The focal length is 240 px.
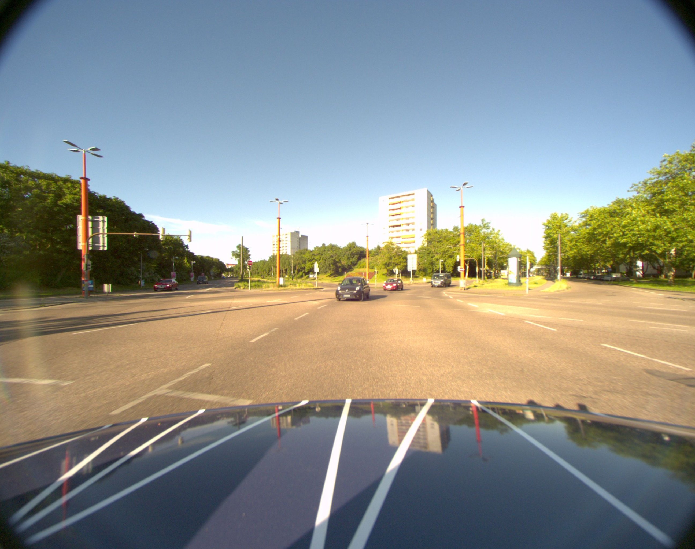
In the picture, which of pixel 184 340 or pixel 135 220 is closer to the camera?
pixel 184 340

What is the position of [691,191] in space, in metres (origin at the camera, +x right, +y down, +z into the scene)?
(35.28, -8.77, 25.11)

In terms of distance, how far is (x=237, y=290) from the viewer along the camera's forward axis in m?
28.3

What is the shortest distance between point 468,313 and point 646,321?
6.90 meters

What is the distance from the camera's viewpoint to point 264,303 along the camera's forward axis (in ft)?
49.5

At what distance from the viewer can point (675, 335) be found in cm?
762

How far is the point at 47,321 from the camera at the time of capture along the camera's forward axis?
976 centimetres

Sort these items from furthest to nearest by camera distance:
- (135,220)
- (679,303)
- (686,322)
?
(135,220)
(679,303)
(686,322)

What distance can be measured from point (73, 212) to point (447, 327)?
124 ft

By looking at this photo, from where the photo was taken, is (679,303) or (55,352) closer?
(55,352)

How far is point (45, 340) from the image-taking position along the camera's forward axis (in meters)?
6.86

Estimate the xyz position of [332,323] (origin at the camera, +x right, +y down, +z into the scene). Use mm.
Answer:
(-584, 1609, 8479)

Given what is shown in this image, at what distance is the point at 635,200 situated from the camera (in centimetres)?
3278

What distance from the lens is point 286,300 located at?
643 inches

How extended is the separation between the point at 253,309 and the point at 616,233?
153 feet

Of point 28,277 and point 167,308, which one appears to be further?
point 28,277

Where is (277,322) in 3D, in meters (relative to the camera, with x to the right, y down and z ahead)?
(-2.57, 1.64, 8.86)

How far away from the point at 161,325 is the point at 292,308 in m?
5.39

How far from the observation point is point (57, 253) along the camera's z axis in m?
25.4

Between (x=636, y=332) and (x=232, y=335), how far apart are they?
12.9 meters

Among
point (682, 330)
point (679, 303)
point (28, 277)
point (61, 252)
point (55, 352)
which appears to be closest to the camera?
point (55, 352)

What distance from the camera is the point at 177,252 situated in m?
59.0

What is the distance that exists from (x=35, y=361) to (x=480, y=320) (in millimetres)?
12726
